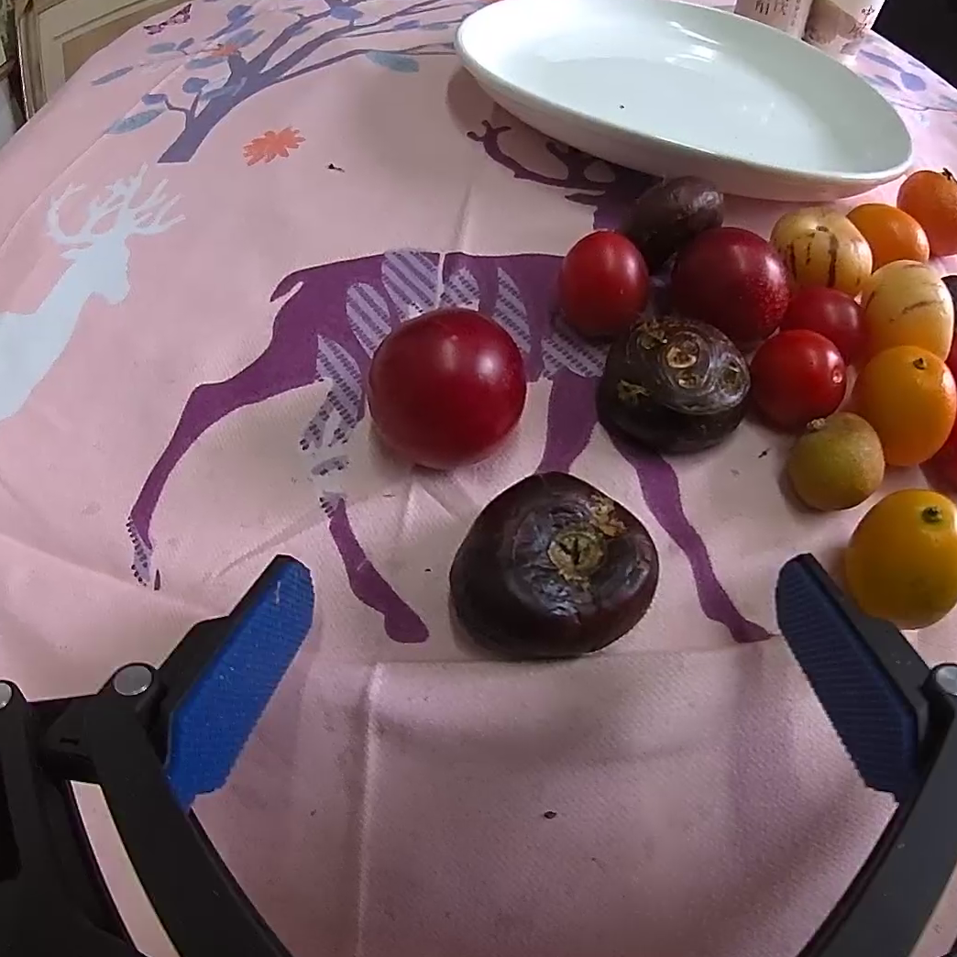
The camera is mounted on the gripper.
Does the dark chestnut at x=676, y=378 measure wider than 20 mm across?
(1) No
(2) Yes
2

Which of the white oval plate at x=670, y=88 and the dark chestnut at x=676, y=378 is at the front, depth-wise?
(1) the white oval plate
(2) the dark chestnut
2

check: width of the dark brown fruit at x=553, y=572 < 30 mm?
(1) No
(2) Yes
1

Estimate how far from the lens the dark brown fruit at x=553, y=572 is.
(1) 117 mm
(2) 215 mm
1

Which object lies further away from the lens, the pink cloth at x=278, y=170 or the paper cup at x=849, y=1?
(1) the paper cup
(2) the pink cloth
1

